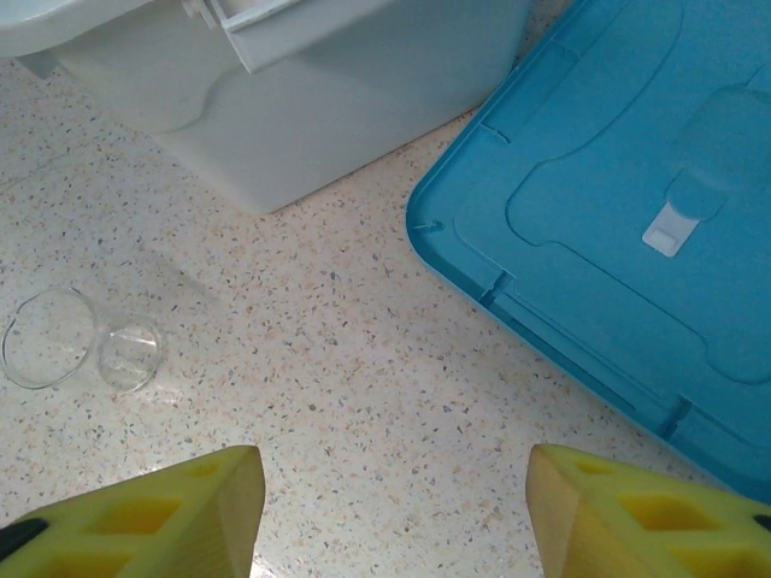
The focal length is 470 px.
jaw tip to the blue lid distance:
217 millimetres
